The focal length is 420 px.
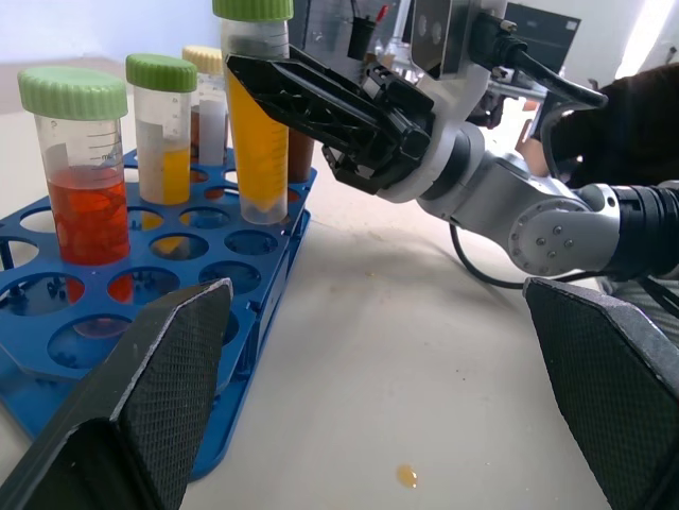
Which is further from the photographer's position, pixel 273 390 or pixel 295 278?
pixel 295 278

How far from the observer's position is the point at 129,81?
20.9 centimetres

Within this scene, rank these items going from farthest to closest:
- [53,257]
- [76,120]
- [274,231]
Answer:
[274,231]
[53,257]
[76,120]

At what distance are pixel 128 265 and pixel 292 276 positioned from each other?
11.4 centimetres

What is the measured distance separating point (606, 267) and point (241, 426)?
0.239 m

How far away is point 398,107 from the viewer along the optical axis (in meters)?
0.219

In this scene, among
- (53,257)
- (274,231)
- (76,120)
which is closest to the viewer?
(76,120)

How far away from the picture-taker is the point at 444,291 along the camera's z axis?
30.3 centimetres

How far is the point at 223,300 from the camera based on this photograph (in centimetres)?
9.4

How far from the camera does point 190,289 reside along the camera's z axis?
0.086m

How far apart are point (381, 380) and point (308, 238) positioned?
14.6 cm

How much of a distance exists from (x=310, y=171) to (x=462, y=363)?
17.8 centimetres

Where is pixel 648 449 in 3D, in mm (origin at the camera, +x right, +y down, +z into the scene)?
(46, 29, 62)

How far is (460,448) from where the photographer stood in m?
0.189

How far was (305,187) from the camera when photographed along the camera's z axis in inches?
11.74

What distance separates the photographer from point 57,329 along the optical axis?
14.9cm

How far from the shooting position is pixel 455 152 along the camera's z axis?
9.56 inches

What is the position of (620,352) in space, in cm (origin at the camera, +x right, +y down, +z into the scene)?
(4.6, 1.6, 6.8)

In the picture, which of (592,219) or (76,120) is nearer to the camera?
(76,120)

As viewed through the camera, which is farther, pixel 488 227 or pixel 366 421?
pixel 488 227

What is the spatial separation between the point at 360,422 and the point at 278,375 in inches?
1.79

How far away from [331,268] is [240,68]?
0.500 ft

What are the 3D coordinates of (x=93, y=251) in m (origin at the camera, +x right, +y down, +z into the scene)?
(-0.107, -0.002, 0.180)
